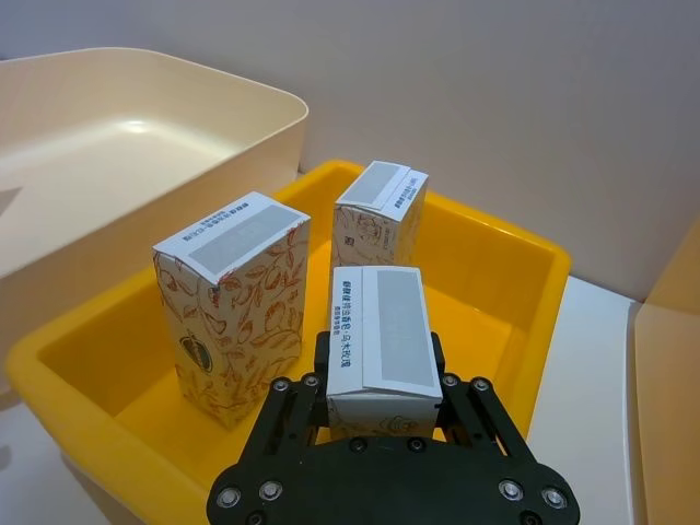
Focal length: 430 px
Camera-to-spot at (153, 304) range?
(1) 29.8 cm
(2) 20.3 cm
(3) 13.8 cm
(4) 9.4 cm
2
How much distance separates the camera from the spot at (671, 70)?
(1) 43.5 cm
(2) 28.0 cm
2
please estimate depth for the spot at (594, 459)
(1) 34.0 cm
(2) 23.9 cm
2
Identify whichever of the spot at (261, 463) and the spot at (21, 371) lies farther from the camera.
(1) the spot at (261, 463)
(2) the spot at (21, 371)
2
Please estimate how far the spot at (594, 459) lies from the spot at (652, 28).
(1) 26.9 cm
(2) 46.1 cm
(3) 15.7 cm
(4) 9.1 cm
1
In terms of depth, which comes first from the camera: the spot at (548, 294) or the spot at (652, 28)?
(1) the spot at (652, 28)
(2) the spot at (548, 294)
2
